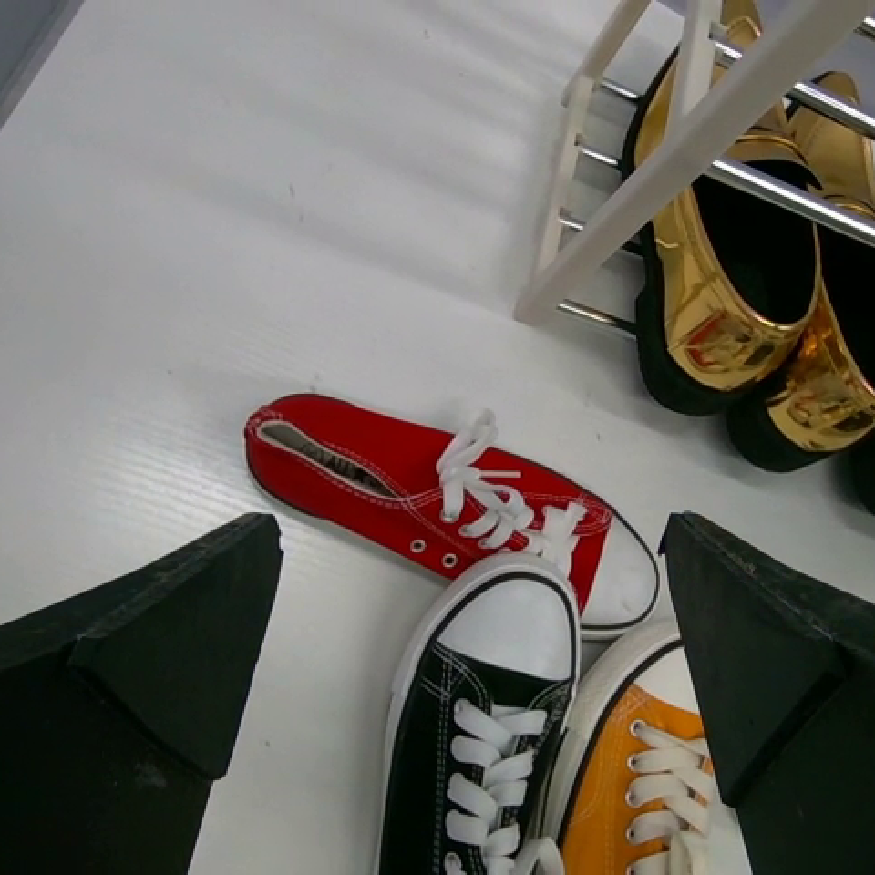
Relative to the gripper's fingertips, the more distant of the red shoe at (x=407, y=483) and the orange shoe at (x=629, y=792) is the orange shoe.
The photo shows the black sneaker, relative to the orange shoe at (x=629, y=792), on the left.
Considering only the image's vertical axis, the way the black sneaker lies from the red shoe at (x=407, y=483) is down.
